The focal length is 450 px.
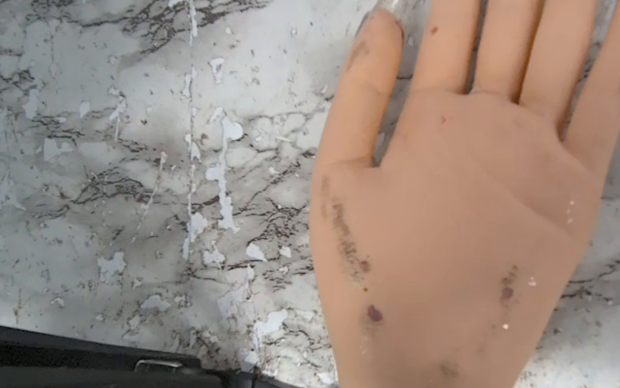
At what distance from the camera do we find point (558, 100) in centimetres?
12.8

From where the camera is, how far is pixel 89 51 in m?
0.235

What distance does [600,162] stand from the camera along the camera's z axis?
120 mm

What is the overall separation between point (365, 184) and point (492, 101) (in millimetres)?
45

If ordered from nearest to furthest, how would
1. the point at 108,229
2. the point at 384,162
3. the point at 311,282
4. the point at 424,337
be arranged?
the point at 424,337 < the point at 384,162 < the point at 311,282 < the point at 108,229

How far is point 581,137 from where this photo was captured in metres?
0.122

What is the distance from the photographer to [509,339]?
0.376 ft

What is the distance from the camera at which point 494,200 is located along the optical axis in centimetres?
12.1

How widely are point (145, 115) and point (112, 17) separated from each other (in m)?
0.046

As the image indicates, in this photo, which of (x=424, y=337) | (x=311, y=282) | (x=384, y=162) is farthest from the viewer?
(x=311, y=282)

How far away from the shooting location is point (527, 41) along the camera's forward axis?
13.8 centimetres

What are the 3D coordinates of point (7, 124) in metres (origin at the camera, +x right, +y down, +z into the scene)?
(-0.143, -0.029, 0.253)

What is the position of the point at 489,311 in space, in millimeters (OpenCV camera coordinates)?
(50, 30, 116)

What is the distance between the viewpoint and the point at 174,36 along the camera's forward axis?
21.7cm

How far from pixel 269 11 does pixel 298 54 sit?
2.2 cm

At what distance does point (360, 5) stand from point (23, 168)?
0.177 metres

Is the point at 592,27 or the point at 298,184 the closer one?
the point at 592,27

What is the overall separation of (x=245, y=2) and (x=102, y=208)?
107 mm

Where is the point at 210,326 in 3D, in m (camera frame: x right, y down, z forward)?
(-0.041, 0.053, 0.198)

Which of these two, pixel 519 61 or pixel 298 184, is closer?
pixel 519 61

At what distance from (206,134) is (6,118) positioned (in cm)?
11.2

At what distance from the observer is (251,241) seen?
0.634ft

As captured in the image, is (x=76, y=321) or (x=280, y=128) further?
(x=76, y=321)
